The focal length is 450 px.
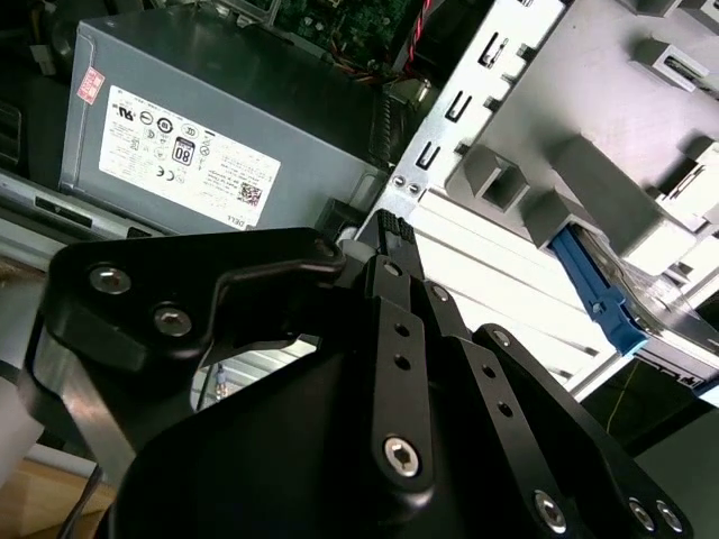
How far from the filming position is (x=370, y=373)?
78mm

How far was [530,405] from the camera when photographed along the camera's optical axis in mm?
104

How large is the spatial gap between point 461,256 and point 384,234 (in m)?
0.273

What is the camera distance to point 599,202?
276mm

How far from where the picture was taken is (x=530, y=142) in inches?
13.41

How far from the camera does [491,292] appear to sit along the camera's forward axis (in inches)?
16.88

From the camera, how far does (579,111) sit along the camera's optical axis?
326 mm

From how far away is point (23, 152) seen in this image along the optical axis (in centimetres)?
20.9

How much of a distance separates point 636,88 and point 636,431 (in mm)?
1873

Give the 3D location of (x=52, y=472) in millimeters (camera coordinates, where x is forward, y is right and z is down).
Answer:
(815, -567, 380)

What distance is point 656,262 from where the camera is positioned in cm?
23.2

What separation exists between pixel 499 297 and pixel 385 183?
0.279 m

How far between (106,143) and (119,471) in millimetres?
179

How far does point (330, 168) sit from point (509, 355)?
0.122 m

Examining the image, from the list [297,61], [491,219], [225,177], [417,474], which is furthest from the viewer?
[491,219]

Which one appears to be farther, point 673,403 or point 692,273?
point 673,403

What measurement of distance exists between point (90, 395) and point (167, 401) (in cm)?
1.1

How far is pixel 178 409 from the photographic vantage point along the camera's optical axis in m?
0.071

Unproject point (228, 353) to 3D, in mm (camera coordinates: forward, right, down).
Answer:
(97, -28, 19)

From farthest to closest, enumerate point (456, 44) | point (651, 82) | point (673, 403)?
point (673, 403) → point (651, 82) → point (456, 44)

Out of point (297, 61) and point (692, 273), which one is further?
point (692, 273)

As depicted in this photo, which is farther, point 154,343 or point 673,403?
point 673,403

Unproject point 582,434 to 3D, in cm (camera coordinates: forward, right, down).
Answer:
(9.2, 4.7, 3.5)
